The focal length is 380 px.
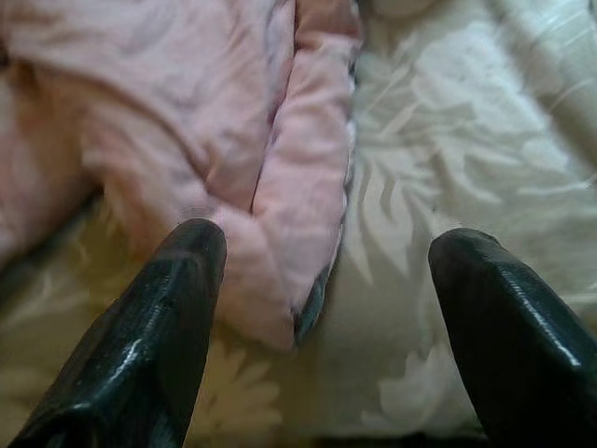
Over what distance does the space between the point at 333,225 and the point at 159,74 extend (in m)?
0.12

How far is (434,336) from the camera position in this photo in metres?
0.20

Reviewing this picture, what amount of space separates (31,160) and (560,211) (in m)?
0.29

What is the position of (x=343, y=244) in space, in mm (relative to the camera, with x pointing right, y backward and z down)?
(25, -206, 12)

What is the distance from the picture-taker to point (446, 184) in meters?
0.23

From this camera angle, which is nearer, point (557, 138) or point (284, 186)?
point (284, 186)

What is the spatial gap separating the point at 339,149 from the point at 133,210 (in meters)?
0.12

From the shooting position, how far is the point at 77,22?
19.0 cm

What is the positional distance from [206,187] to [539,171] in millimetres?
198

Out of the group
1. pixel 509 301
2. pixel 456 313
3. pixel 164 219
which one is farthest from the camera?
pixel 164 219

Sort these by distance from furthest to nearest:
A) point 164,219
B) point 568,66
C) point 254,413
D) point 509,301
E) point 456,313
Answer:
1. point 568,66
2. point 254,413
3. point 164,219
4. point 456,313
5. point 509,301

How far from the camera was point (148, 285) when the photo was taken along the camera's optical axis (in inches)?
2.63

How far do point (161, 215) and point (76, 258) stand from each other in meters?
0.07

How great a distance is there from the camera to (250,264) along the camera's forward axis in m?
0.17

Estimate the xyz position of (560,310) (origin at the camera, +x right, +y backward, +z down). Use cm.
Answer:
(4.4, -6.2, 1.5)

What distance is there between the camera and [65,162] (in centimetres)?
19.2

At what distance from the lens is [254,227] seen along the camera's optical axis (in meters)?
0.17

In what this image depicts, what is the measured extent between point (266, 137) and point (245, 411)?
0.14 meters

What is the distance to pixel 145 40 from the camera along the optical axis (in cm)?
19.9

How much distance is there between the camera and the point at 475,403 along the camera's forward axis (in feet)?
0.26

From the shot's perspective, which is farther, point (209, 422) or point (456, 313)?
point (209, 422)

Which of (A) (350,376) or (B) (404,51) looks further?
(B) (404,51)

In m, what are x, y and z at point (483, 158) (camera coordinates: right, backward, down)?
(0.117, -0.235, -0.040)
